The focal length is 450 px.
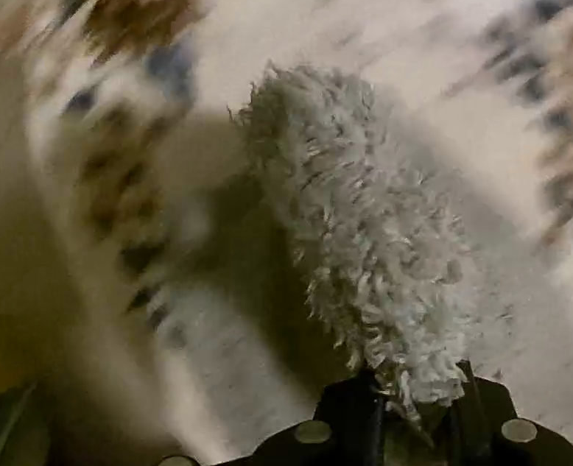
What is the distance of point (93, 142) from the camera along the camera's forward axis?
0.320 meters

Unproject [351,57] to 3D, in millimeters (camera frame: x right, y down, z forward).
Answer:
(38, -114, 278)

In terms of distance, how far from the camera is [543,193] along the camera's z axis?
261 millimetres

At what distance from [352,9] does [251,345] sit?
234 millimetres

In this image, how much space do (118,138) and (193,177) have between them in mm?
70

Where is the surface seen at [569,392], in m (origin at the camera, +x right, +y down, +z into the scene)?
(0.190, 0.115, 0.256)

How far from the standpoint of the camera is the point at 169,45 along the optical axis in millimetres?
311

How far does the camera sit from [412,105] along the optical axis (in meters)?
0.271

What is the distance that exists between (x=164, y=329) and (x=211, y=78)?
0.175 meters

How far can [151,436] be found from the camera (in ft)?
1.023

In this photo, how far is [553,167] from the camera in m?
0.261

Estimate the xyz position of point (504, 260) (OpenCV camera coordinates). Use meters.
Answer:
(0.135, 0.018, 0.261)

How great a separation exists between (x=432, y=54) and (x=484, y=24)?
0.049 metres

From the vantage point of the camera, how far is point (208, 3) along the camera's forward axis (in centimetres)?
30.2

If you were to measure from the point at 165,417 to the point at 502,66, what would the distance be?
346 millimetres

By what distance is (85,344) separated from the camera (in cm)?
32.3

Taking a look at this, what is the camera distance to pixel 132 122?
0.315 metres

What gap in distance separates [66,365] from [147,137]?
0.190 m
